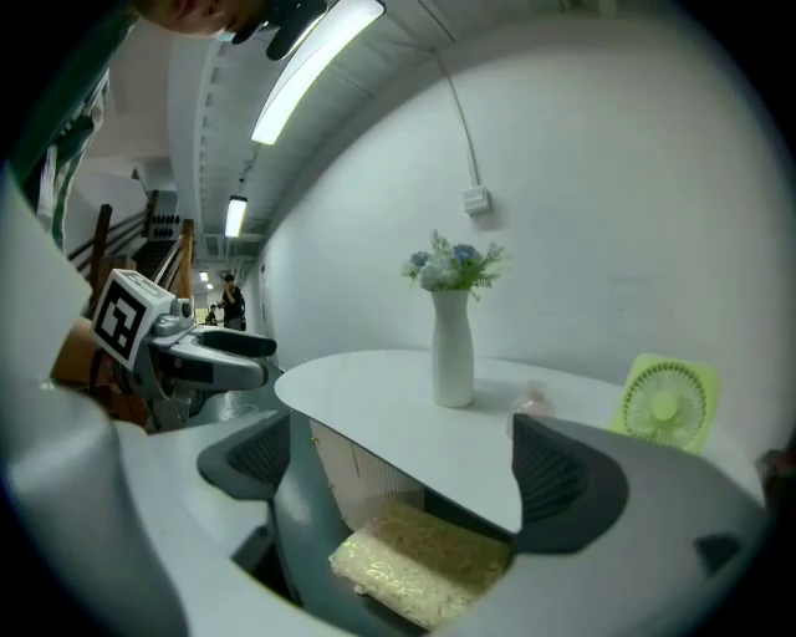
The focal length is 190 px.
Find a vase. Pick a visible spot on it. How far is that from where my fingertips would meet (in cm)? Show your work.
Where the fingertips would meet: pixel (386, 407), depth ≈ 10.7 cm
Vase: pixel (452, 350), depth ≈ 34.8 cm
Forward = object depth - fingertip depth = 34.8 - 10.7 = 24.1 cm
Right of the fingertips ≈ 11.0 cm
Down from the fingertips ≈ 0.6 cm
Distance = sqrt(forward^2 + right^2 + down^2) = sqrt(24.1^2 + 11.0^2 + 0.6^2) = 26.5 cm
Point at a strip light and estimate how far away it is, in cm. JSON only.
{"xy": [236, 209], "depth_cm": 164.4}
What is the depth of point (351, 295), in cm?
116.6
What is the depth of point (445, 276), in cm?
32.1
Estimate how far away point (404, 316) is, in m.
0.894
